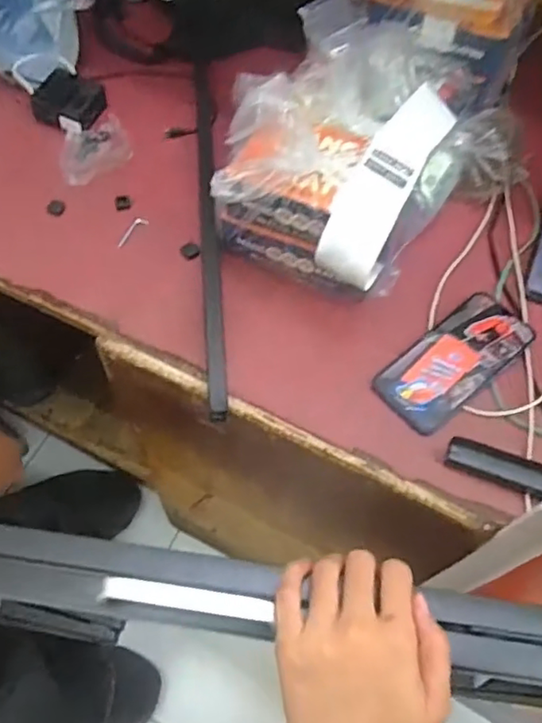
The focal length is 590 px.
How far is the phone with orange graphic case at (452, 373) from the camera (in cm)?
61.1
